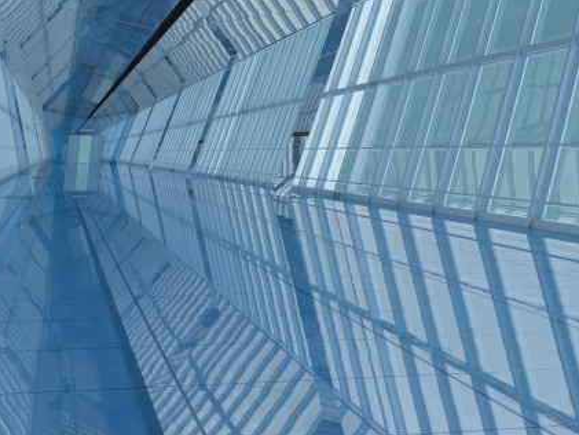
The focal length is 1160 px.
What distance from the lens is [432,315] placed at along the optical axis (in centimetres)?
673

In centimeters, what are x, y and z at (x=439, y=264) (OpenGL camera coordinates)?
(115, -36, -975)

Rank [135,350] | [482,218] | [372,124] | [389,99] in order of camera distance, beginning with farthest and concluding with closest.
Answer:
[389,99]
[372,124]
[482,218]
[135,350]

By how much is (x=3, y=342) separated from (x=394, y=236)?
25.0 feet

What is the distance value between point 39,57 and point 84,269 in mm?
38327

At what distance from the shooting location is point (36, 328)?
6.36 meters

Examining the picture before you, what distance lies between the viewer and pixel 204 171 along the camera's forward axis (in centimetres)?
4381

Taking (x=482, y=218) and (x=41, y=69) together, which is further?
(x=41, y=69)

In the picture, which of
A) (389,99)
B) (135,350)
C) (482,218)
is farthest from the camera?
(389,99)

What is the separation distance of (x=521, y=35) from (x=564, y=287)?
30.2 ft

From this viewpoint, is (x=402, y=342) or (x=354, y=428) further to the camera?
(x=402, y=342)

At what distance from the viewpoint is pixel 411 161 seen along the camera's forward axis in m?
20.7

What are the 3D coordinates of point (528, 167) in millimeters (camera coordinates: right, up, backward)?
(6461, 1146, -33329)

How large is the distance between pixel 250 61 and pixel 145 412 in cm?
3994

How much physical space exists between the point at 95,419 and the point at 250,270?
504 cm

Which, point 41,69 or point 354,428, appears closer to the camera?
point 354,428

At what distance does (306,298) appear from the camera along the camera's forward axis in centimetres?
757

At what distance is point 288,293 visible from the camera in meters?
7.79

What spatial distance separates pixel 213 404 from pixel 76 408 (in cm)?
44

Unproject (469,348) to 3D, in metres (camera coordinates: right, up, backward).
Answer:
(0.79, -0.54, -5.62)

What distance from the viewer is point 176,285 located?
326 inches

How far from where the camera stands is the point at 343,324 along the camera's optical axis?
644cm

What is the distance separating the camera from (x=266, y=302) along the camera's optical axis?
290 inches
